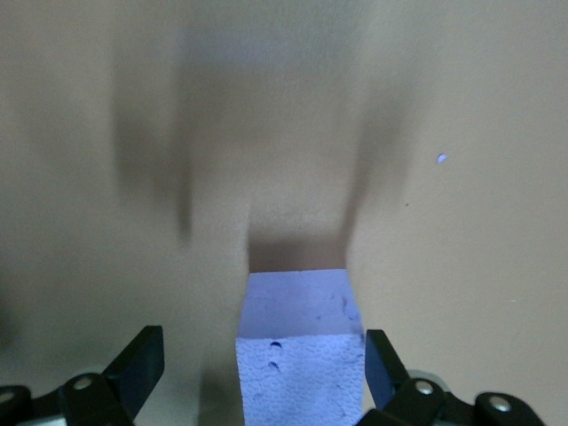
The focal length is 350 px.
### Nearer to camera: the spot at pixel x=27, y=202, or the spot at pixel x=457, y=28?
The spot at pixel x=457, y=28

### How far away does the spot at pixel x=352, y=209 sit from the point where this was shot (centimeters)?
~20.0 centimeters

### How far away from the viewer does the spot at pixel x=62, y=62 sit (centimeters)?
~17.2 centimeters

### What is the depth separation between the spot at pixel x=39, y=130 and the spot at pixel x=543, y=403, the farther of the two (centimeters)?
~7.0 centimeters

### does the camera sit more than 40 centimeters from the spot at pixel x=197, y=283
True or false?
False

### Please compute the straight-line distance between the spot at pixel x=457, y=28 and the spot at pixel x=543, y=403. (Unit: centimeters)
~26.9 centimeters

